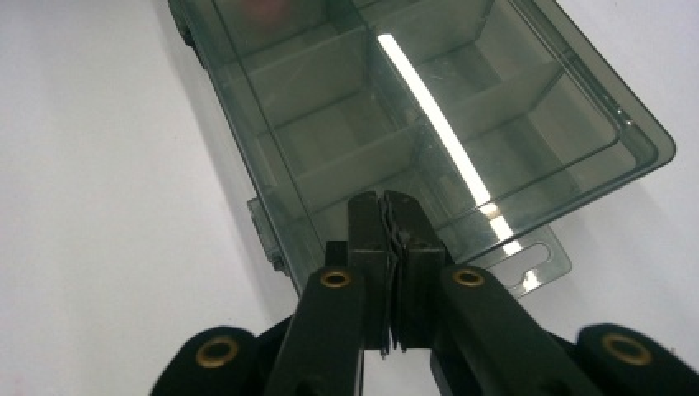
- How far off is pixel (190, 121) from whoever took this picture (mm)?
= 183
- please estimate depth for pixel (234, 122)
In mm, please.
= 133
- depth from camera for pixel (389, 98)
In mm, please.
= 179
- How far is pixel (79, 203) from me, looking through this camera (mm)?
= 171
